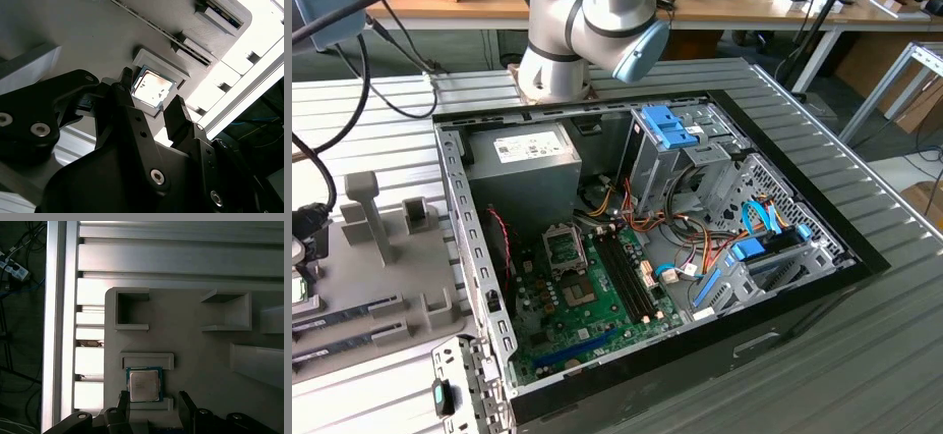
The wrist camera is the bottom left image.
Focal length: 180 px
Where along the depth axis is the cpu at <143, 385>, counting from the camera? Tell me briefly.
The cpu at <143, 385> sits 0.181 meters from the camera.
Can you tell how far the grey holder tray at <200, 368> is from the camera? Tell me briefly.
The depth of the grey holder tray at <200, 368> is 0.196 meters.
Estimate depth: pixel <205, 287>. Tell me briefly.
Relative to the camera, pixel <205, 287> sits at a depth of 0.205 meters.
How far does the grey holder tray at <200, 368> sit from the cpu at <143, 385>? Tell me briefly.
Going straight from the cpu at <143, 385> to the grey holder tray at <200, 368> covers 0.067 meters.
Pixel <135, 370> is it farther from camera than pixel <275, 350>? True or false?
true
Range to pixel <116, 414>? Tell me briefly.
In camera coordinates, pixel <116, 414> has a depth of 0.104 meters.
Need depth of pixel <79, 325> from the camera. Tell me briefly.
Pixel <79, 325> appears at a camera distance of 0.203 meters.
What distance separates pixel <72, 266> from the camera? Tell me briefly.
Pixel <72, 266> has a depth from the camera of 0.203 meters.
